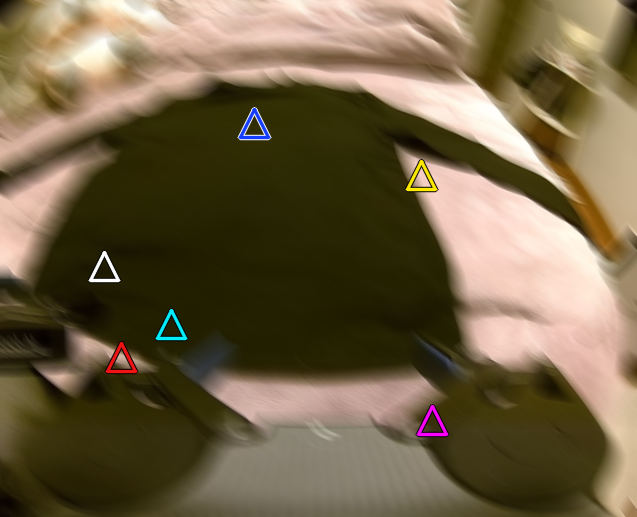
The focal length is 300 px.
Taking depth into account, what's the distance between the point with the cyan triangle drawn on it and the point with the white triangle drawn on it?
10 centimetres
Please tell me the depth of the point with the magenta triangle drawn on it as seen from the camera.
6 centimetres
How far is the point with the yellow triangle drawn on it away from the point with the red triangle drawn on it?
38 centimetres
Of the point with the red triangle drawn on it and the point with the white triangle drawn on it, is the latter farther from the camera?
yes
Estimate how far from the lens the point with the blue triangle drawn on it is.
39 centimetres
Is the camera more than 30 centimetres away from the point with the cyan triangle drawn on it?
no
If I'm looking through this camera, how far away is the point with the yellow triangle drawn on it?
35 centimetres
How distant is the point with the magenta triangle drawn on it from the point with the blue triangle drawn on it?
43 centimetres
